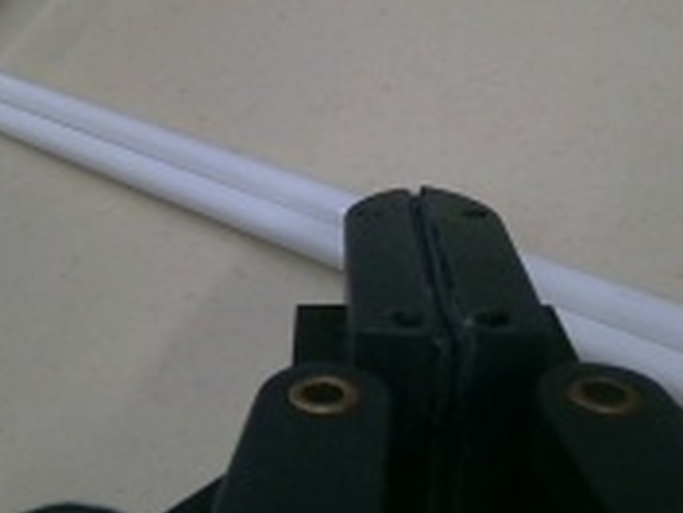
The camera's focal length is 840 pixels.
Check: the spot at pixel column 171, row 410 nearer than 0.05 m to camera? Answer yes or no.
No
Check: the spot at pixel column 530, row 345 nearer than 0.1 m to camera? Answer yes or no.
Yes
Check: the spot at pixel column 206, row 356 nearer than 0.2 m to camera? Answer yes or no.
Yes
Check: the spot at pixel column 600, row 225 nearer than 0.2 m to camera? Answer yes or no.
Yes
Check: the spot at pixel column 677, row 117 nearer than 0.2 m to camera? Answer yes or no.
Yes
